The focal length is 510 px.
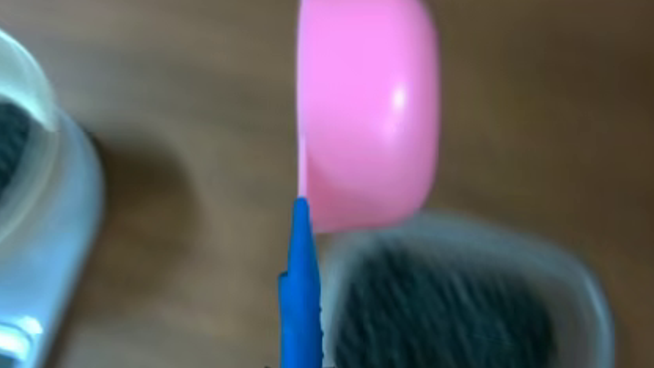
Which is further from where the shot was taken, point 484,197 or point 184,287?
point 484,197

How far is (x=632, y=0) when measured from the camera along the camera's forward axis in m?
0.457

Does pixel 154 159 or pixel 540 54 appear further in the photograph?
pixel 540 54

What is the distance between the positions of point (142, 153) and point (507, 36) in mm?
312

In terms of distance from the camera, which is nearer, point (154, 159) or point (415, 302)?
point (415, 302)

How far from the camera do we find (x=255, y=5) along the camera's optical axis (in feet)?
1.446

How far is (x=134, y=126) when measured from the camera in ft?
1.299

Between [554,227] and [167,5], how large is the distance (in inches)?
14.17

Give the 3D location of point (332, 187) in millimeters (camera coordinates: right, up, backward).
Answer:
(1, -1, -133)

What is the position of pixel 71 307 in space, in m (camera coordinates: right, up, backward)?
(-0.179, -0.087, -0.344)

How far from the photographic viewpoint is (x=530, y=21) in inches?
17.52

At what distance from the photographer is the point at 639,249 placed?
1.233 feet

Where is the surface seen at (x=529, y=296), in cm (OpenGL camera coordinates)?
(12.7, -7.1, -32.1)

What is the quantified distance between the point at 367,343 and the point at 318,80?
196mm

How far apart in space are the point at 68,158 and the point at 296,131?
164 millimetres

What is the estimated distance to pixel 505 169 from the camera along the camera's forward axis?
1.295ft

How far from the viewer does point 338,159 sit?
0.129 metres

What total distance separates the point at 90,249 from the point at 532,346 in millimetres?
306

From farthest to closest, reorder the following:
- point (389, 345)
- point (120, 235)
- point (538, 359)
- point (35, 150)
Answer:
point (120, 235) → point (35, 150) → point (538, 359) → point (389, 345)

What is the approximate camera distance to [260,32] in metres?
0.432

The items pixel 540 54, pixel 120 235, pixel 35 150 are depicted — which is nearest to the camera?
pixel 35 150

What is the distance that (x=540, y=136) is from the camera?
406mm

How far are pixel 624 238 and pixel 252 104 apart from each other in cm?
29.8
